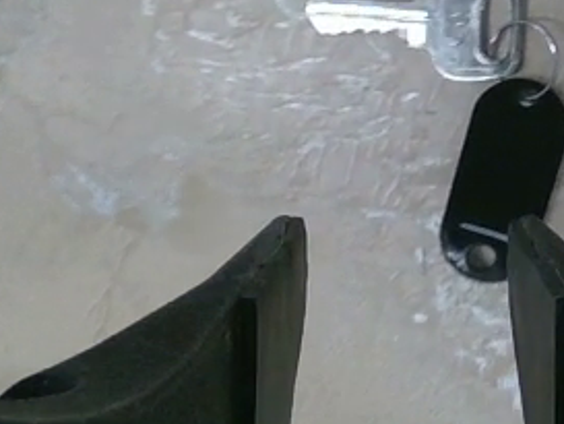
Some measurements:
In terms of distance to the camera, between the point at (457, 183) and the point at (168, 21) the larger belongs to the point at (168, 21).
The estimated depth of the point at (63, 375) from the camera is 0.085m.
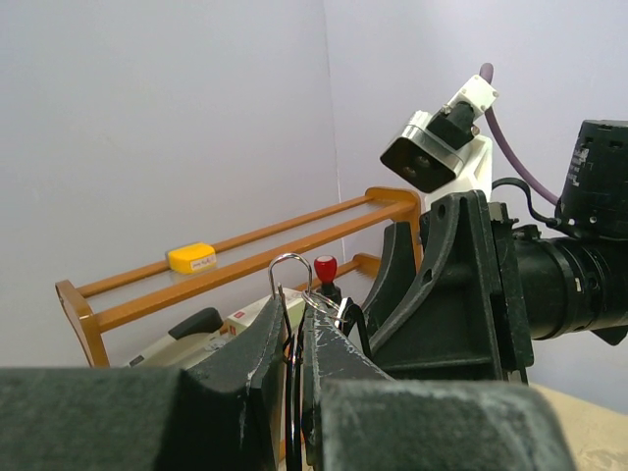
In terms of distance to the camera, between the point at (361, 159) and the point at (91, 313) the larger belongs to the point at (361, 159).
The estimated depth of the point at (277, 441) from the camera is 0.081m.
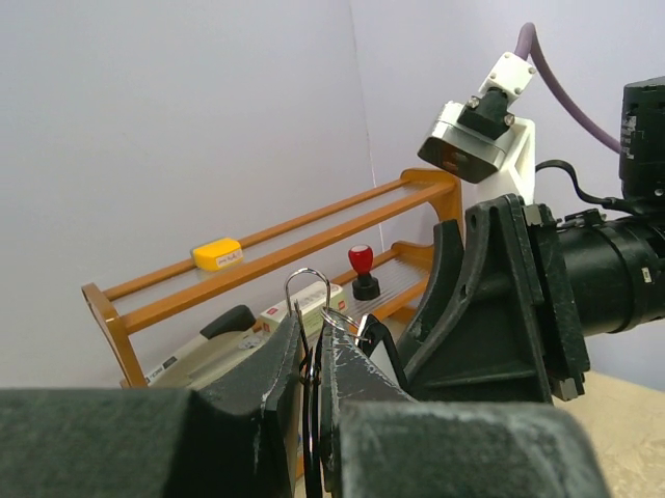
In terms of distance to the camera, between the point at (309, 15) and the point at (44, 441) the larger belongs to the point at (309, 15).
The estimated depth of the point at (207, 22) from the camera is 0.524m.
